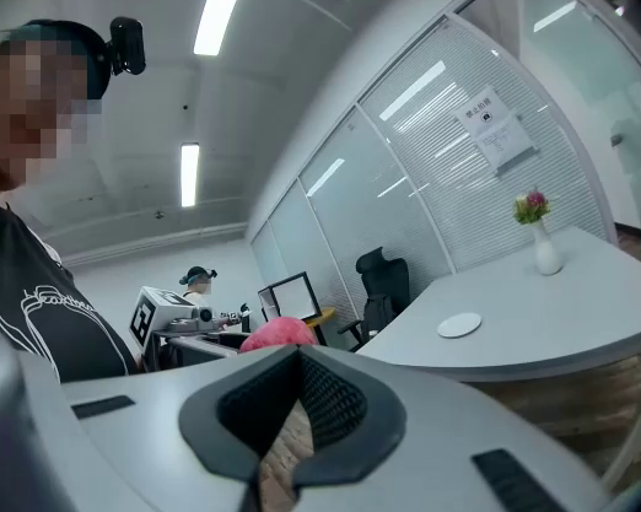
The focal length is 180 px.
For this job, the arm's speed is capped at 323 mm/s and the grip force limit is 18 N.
Does the point at 306,278 sit beyond the 3 m mark from the camera? True or false? -> False
camera to the plate near 459,325 distance pls
Roughly is fine. -> From the lens, the plate near 459,325 is about 0.5 m away.
The point at 462,204 or the point near 278,335: which one is nearer the camera? -> In the depth comparison of the point at 462,204 and the point near 278,335, the closer one is the point near 278,335.
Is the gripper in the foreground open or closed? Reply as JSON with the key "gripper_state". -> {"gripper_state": "closed"}
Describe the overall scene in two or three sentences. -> This is an indoor workspace with long ceiling lights and a glass partition, seen past a gripper in the foreground. A pale table on the right holds a vase of flowers and a flat white disc, with a black office chair nearby. A person in a dark shirt is at the left edge, and another person wearing headgear is further back.
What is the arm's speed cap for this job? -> 323 mm/s
